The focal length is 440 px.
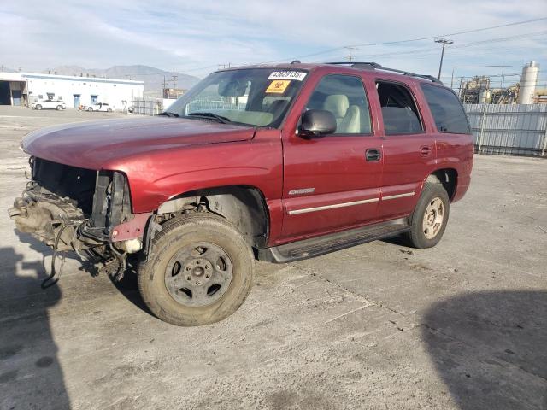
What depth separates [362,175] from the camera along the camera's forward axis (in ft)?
13.4

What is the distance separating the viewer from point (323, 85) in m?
3.86

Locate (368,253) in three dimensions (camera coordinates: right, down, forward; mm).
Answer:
(1116, 565, 5102)

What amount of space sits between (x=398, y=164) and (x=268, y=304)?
1.97 m

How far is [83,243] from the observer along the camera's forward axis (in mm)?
3020

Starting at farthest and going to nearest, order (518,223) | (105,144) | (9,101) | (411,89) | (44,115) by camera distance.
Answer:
(9,101) → (44,115) → (518,223) → (411,89) → (105,144)

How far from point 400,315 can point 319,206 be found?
1.11m

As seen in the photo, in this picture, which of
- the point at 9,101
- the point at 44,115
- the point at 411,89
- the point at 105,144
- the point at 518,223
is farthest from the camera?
the point at 9,101

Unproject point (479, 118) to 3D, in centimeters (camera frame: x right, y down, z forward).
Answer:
(1122, -472, 2369)

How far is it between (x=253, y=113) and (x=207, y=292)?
1540 millimetres

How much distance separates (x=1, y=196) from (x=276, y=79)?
5.64 meters

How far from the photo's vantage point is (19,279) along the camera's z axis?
12.9 feet

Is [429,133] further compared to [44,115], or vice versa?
[44,115]

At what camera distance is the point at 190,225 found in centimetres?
307

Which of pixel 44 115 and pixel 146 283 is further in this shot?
pixel 44 115

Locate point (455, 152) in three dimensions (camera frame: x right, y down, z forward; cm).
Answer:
(220, -63, 526)

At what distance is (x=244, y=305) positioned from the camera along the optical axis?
11.9 ft

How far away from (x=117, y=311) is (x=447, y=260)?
3.57 m

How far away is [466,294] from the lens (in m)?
3.98

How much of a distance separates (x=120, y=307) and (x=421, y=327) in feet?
7.76

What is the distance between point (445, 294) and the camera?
13.0 ft

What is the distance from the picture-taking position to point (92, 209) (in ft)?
9.57

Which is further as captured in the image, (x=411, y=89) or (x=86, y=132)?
(x=411, y=89)
